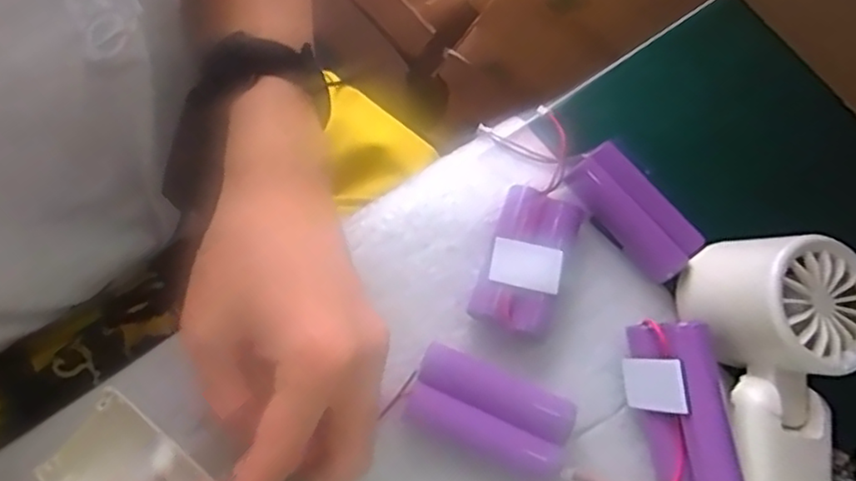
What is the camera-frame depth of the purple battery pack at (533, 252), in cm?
29.1
